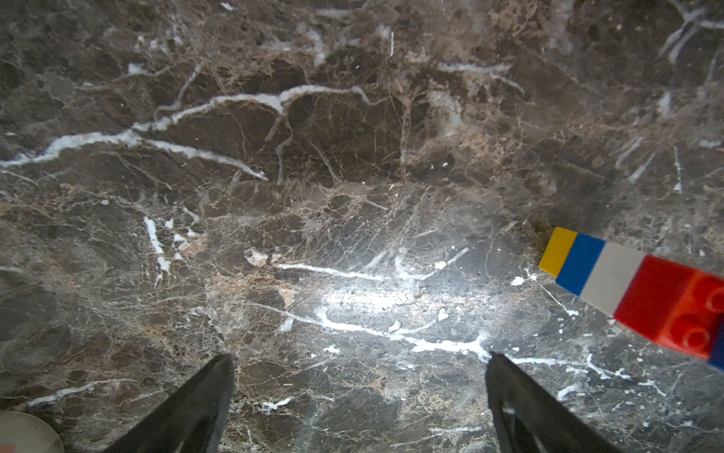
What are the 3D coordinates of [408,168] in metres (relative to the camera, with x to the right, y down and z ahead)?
(0.035, -0.039, 0.178)

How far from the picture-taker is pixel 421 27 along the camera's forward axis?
0.160 m

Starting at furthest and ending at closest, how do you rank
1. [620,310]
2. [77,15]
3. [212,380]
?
[77,15] > [620,310] > [212,380]

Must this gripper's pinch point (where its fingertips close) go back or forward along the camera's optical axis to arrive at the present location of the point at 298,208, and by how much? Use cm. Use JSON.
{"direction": "forward", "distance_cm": 8.7}

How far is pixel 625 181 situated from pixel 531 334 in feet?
0.419

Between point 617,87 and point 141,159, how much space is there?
0.325 meters

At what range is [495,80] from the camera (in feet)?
0.550

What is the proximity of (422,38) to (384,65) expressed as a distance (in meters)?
0.029

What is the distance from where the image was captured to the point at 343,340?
8.11 inches

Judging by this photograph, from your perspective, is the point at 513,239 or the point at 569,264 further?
the point at 513,239

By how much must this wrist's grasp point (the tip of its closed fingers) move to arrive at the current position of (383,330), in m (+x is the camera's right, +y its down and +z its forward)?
(0.020, 0.027, 0.110)

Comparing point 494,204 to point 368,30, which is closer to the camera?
point 368,30

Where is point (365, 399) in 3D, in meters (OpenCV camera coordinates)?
(0.006, 0.138, 0.219)

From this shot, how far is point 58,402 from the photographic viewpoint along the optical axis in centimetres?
21.1

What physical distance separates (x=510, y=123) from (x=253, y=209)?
0.612ft

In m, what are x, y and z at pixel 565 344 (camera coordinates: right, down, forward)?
(0.174, 0.092, 0.213)

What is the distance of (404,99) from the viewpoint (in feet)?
0.553

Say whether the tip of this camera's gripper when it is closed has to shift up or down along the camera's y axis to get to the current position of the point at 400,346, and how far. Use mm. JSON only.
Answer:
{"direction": "down", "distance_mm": 41}

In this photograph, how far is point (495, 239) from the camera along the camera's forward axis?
19.1 cm

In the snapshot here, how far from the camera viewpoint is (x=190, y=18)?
0.509 ft

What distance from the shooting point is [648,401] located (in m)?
0.229

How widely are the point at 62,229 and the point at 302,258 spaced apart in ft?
0.558

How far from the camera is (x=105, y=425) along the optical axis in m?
0.217

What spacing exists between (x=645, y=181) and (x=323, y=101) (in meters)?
0.238

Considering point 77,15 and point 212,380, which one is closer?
point 212,380

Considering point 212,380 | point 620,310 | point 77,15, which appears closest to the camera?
point 212,380

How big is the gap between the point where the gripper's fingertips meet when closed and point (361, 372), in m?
0.134
